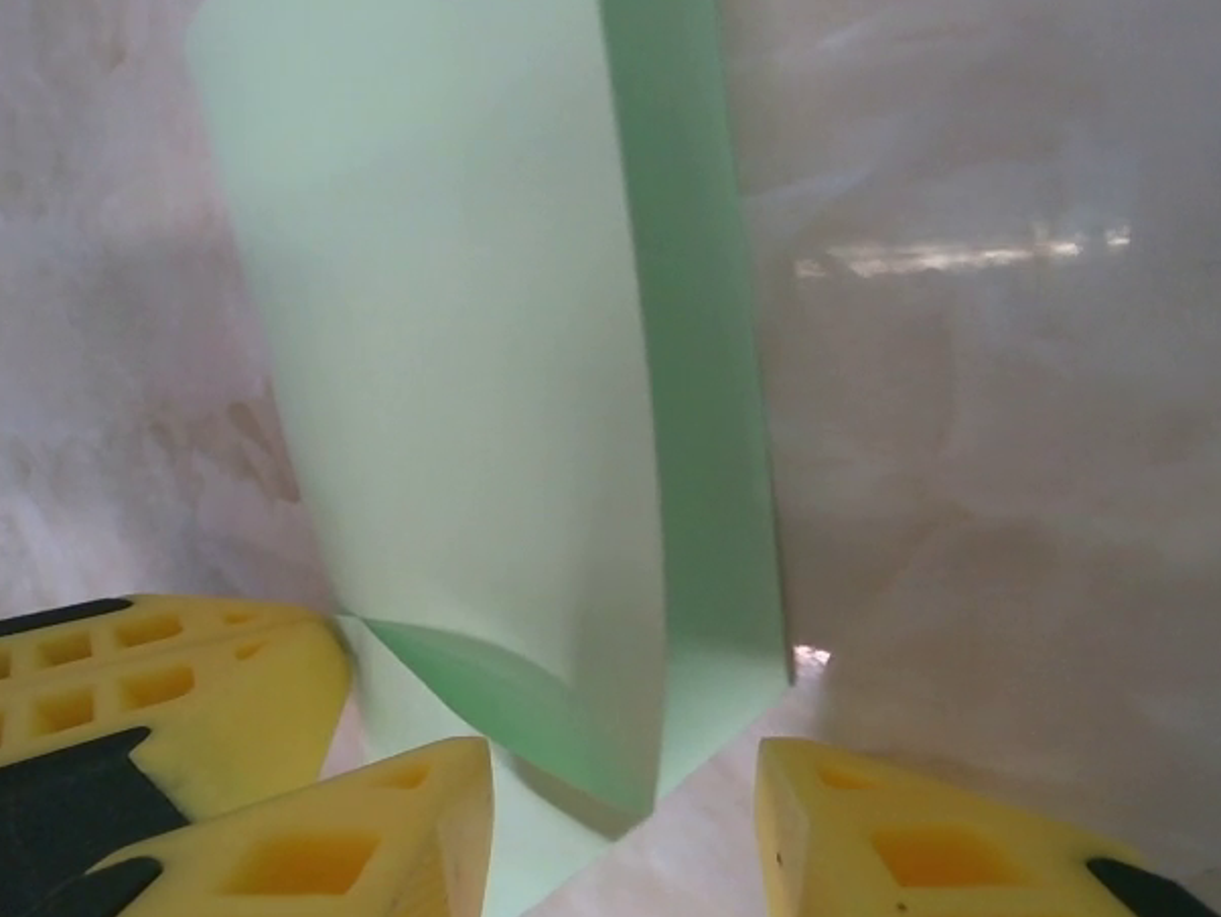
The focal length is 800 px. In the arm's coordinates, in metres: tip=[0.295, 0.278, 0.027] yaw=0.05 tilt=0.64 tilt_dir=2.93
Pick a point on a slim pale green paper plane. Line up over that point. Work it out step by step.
Slim pale green paper plane: at (479, 169)
Going straight down, the gripper lands at: (689, 716)
Error right in the picture ≈ -0.031 m
Error up in the picture ≈ 0.069 m
Picture right, in the arm's axes = (cos(yaw), sin(yaw)) = (cos(0.05), sin(0.05)) = (0.999, 0.050)
Picture up, in the arm's axes = (-sin(yaw), cos(yaw)) = (-0.050, 0.999)
Move = error right × picture right + error up × picture up = -0.031 × (0.999, 0.050) + 0.069 × (-0.050, 0.999) = (-0.034, 0.067) m
Goal = tip + move = (0.295, 0.278) + (-0.034, 0.067) = (0.261, 0.345) m
Length of the move = √((-0.034)² + 0.067²) = 0.075 m
Lined up already (within 0.02 m)? 0.075 ≥ 0.02, so no
